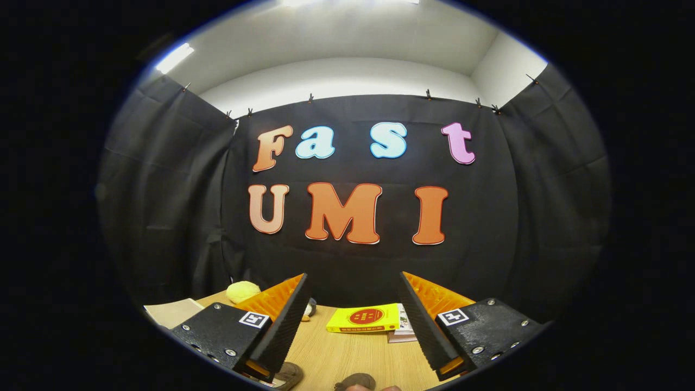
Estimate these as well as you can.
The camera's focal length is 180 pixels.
- Camera distance of pixel (466, 239) in m? Roughly is fine. Format: JSON
- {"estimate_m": 0.68}
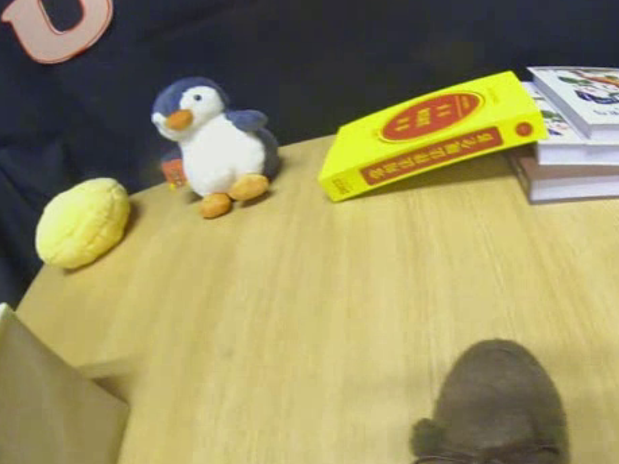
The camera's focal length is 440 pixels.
- Camera distance of pixel (390, 250) in m? Roughly is fine. Format: JSON
- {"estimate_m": 0.43}
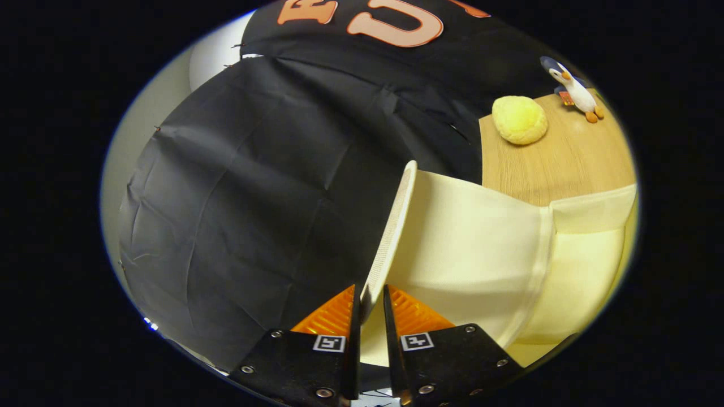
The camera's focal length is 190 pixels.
- Camera distance of pixel (382, 212) in m? Roughly is fine. Format: JSON
- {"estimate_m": 0.66}
